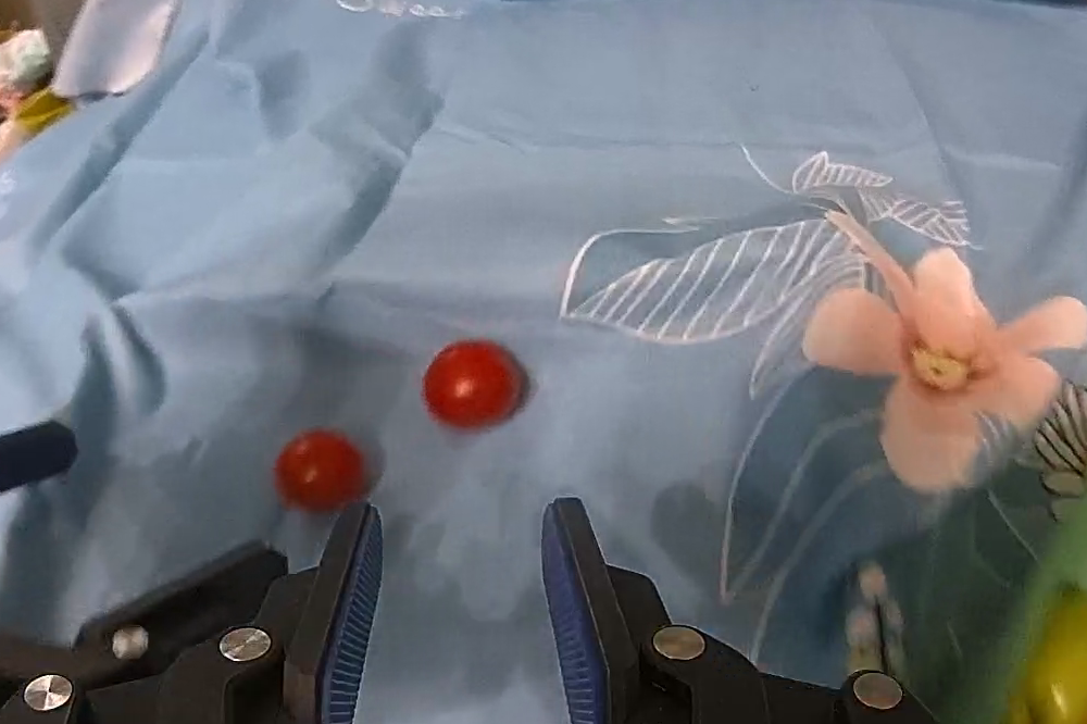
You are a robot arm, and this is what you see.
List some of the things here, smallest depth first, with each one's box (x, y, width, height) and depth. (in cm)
red tomato: [274, 430, 94, 82]; 20.1 cm
red tomato: [423, 340, 102, 89]; 20.4 cm

